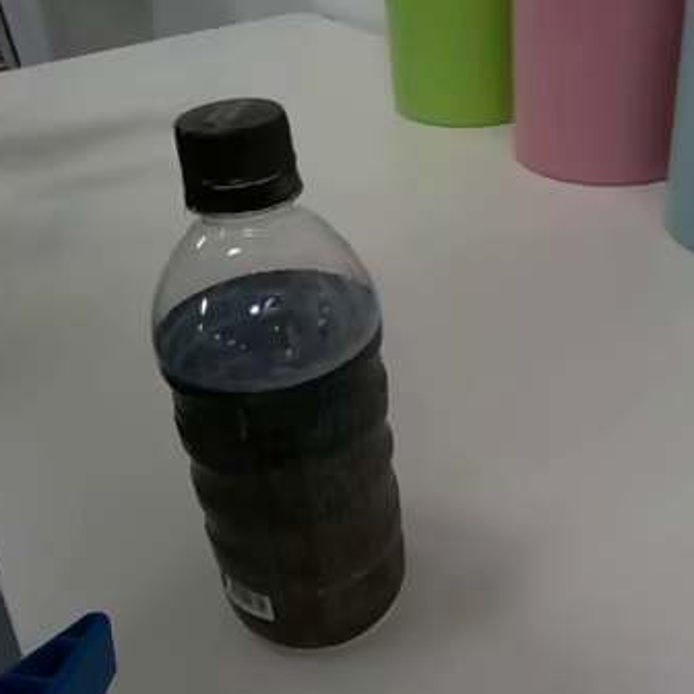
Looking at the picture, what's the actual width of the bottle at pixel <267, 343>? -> 6.1 centimeters.
